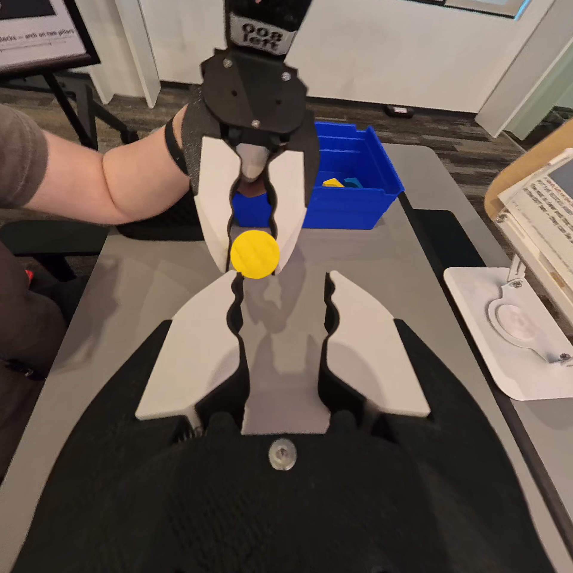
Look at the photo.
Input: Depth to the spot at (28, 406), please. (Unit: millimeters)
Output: 322 millimeters
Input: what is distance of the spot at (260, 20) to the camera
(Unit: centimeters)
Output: 13.5 centimeters
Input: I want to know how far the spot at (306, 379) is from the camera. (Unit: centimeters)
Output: 32.1 centimeters
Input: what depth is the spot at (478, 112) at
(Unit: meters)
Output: 2.707 meters
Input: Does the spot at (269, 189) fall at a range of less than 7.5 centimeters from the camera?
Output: nope
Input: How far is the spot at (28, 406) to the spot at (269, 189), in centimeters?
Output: 43.0 centimeters
